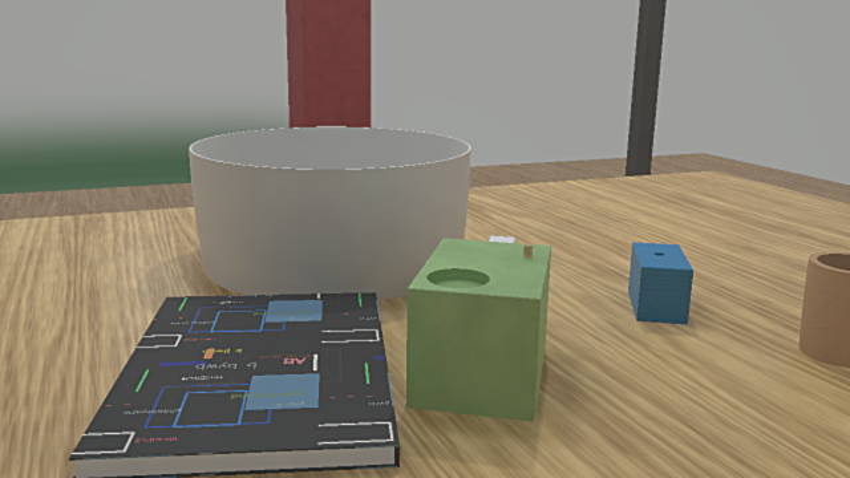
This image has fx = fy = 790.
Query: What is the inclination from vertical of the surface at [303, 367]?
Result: 90 deg
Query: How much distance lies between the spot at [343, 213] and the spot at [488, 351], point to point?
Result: 20 centimetres
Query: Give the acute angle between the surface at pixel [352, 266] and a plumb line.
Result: 5 deg
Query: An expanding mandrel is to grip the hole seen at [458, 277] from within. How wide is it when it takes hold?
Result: 4 centimetres
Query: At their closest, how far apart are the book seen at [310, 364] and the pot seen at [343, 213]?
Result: 1 centimetre
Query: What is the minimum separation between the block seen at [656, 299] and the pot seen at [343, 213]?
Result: 14 centimetres
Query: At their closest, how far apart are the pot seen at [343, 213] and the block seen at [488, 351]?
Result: 8 centimetres
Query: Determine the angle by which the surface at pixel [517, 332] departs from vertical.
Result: 0 deg
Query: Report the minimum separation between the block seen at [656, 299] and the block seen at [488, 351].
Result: 9 centimetres
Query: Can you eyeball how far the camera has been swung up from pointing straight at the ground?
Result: 75 deg
